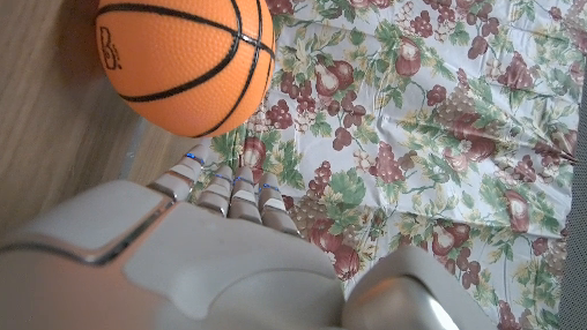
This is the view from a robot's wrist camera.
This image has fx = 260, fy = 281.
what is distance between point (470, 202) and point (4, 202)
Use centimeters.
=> 69.7 centimeters
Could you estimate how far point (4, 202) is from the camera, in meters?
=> 0.128 meters
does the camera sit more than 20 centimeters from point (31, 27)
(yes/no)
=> No
